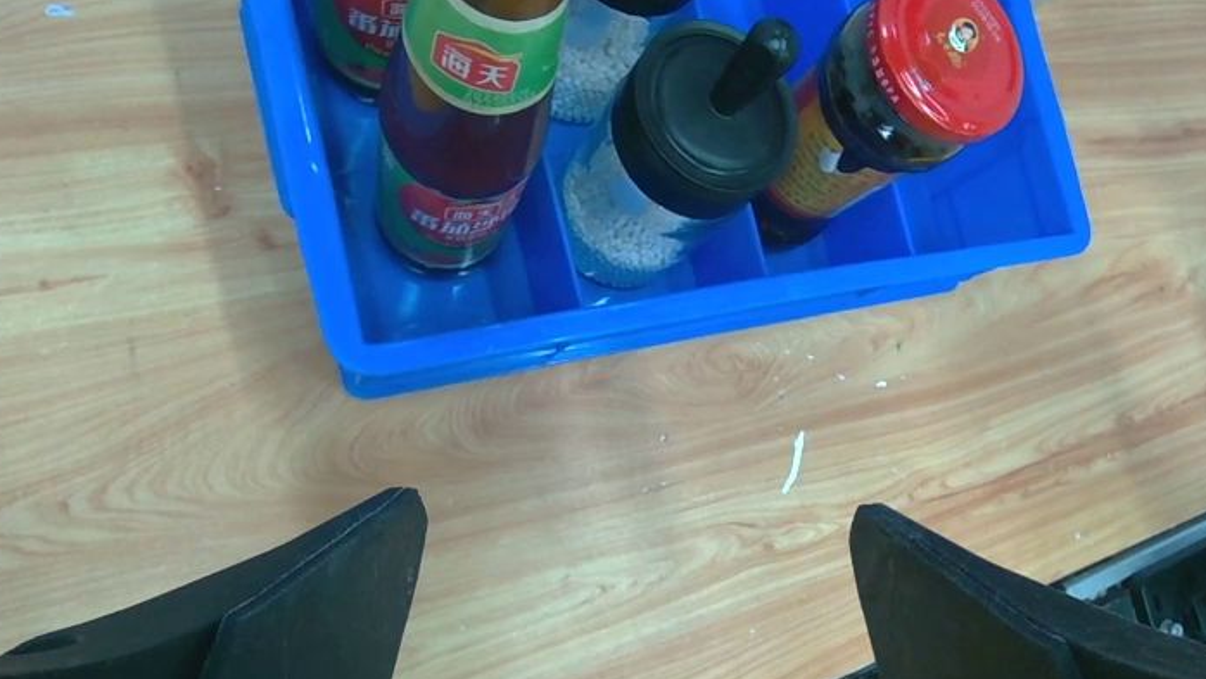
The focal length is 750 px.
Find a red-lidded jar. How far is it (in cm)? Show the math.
Pixel: (911, 87)
Endpoints: (834, 40), (910, 172)
Span in the image = √((910 − 834)² + (172 − 40)²) = 152 px
Actual span ≈ 5.5 cm
Distance from the camera = focal length × actual span / span in the image = 750 × 5.5 / 152 = 27.1 cm
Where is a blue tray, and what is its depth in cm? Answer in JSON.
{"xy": [987, 213], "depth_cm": 39.2}
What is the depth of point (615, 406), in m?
0.347
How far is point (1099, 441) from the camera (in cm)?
46.1
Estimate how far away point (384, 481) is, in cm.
30.6
